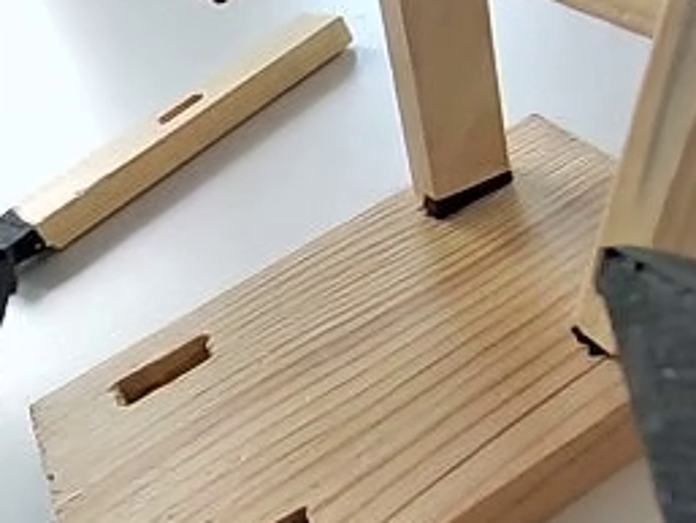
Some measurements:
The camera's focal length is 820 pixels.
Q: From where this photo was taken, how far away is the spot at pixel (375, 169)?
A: 38.1 cm
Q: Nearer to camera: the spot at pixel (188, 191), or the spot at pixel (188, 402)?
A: the spot at pixel (188, 402)
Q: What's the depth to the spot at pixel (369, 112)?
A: 41.6 cm
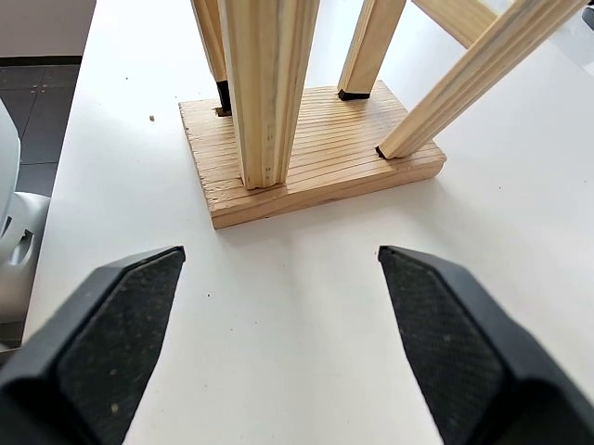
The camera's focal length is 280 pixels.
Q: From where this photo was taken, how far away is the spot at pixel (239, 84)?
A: 14.1 cm
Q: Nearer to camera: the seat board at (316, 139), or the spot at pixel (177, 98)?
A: the seat board at (316, 139)
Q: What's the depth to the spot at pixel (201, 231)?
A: 21.6 cm
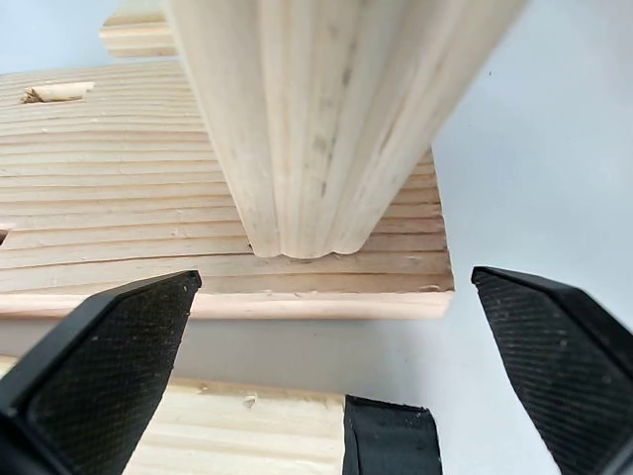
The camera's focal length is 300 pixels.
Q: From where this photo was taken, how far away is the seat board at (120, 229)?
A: 11.7 cm
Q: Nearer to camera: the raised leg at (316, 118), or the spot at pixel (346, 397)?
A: the raised leg at (316, 118)
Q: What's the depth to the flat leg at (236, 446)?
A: 8.8 cm
